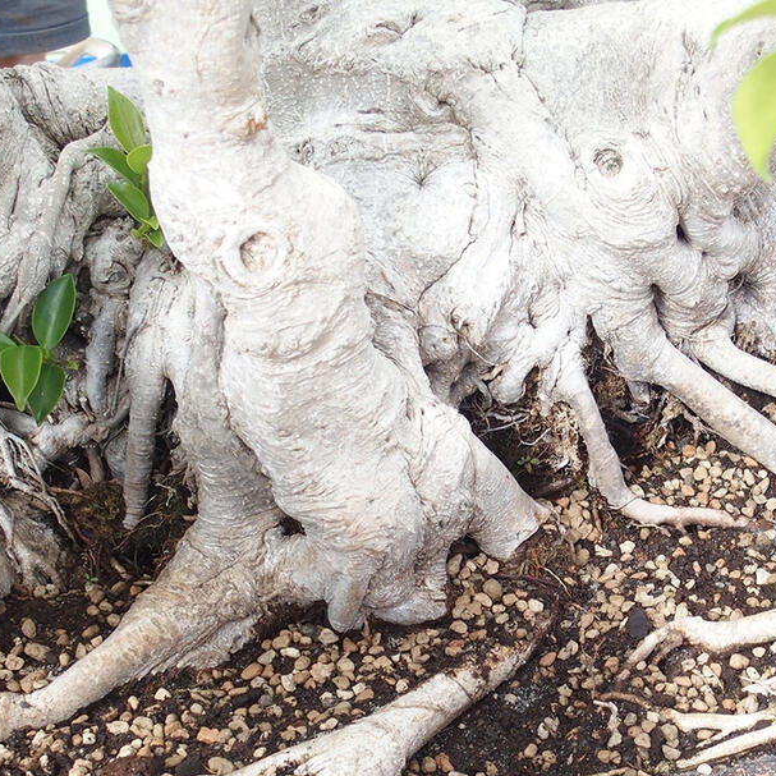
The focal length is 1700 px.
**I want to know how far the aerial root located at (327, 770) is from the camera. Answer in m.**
I'd estimate 1.015 metres.

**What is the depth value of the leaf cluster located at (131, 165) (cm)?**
It's about 103.6 centimetres away.

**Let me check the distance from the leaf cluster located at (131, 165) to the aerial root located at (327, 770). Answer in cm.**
That's roughly 38.6 centimetres.

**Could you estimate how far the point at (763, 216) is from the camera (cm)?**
Roughly 122.0 centimetres.

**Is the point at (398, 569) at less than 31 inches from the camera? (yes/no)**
No

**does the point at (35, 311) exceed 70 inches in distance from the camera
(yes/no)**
No

